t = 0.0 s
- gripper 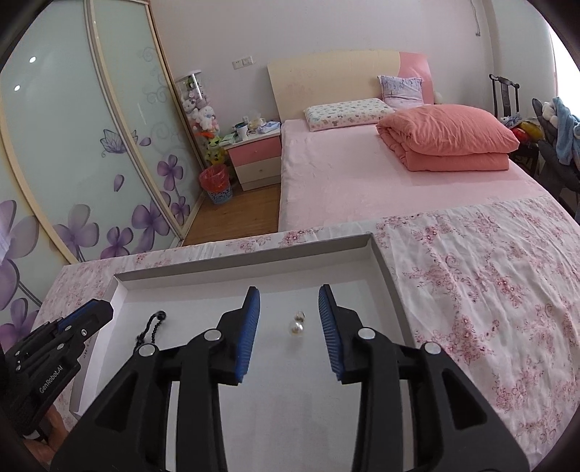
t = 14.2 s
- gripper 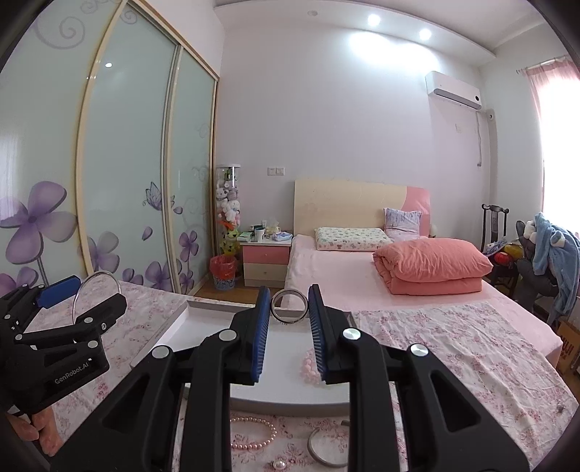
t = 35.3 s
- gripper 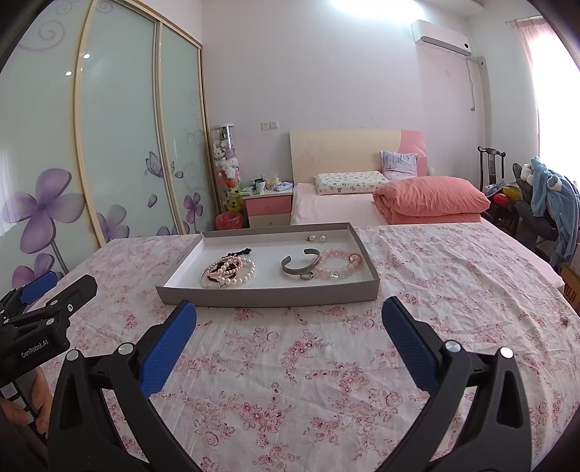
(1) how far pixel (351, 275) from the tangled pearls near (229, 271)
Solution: 20 centimeters
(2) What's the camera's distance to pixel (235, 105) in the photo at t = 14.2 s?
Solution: 209 centimeters
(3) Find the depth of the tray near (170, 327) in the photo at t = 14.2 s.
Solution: 33 centimeters
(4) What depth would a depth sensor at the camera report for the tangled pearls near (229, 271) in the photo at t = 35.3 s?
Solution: 35 centimeters
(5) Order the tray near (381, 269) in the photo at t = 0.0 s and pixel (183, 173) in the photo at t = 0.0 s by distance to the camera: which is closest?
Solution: the tray near (381, 269) in the photo at t = 0.0 s
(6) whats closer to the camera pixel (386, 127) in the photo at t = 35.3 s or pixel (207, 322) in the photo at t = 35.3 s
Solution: pixel (207, 322) in the photo at t = 35.3 s
